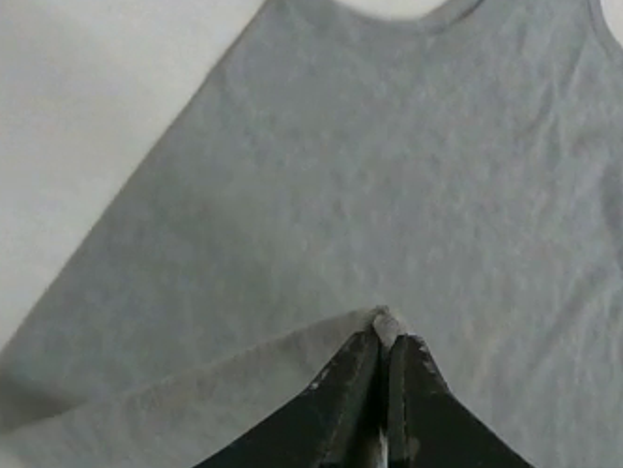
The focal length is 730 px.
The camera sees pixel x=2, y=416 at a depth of 274 mm.
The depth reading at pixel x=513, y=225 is 417 mm.
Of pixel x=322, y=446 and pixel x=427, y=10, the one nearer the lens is pixel x=322, y=446.
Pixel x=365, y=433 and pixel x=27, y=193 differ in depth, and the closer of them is pixel x=365, y=433.
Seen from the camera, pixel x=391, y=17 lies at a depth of 383 mm.
